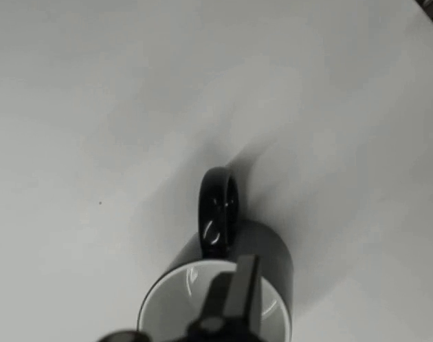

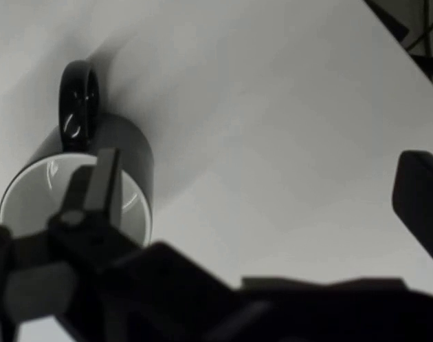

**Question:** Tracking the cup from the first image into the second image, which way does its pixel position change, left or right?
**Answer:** Left

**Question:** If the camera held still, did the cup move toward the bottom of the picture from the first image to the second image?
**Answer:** No

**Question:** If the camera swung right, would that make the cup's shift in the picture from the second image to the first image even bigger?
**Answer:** No

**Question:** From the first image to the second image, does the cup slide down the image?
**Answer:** No

